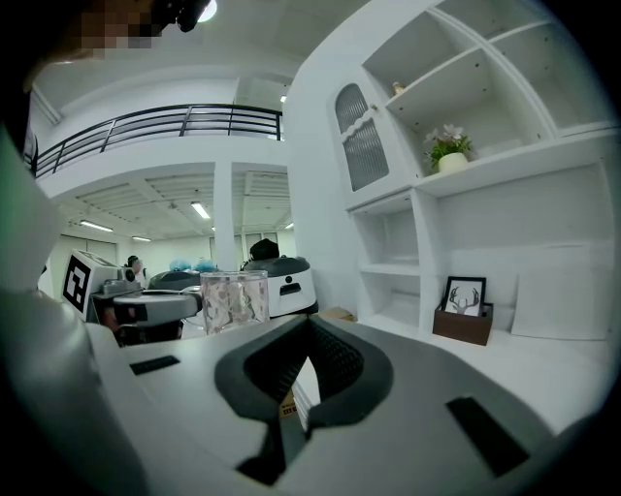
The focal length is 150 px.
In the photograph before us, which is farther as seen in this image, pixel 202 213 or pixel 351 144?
pixel 202 213

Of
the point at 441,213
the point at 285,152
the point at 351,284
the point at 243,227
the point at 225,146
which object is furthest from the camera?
the point at 243,227

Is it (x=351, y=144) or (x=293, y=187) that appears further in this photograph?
(x=293, y=187)

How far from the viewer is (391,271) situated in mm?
454

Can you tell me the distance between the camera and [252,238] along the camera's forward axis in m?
3.939

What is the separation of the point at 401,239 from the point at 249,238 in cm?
391.0

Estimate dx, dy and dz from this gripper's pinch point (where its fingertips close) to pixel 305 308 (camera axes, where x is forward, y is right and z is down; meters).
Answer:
(0.959, -0.039, 0.428)

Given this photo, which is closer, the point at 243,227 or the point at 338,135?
the point at 338,135

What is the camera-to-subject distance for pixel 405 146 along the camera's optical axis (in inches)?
14.55

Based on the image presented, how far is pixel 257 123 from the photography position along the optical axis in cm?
200.9

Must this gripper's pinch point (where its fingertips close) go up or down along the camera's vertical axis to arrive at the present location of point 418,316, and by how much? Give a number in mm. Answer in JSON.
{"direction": "down", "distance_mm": 257}

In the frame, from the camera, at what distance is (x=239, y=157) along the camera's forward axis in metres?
1.688

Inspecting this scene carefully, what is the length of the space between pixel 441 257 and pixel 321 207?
0.963 meters

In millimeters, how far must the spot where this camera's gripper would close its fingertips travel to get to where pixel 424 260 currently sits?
421

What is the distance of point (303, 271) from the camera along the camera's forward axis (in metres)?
1.127

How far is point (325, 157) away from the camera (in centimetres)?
110.3

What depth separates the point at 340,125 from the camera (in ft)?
1.853

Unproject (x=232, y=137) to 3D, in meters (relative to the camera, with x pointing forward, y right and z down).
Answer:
(1.644, -1.115, -1.544)

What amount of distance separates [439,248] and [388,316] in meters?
0.371

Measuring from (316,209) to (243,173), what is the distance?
170.3 cm

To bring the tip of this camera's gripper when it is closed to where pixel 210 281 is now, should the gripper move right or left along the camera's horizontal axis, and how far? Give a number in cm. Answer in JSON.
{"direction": "left", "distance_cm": 10.9}

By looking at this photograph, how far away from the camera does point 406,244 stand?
0.616 meters

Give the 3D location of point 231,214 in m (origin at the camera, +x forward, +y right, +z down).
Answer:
(1.625, -0.964, -0.378)

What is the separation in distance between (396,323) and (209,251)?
483.5cm

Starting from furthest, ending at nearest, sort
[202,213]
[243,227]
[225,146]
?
1. [243,227]
2. [202,213]
3. [225,146]

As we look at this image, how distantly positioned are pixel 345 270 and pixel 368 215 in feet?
1.616

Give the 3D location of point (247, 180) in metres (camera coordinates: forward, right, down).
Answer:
(2.364, -1.125, -1.162)
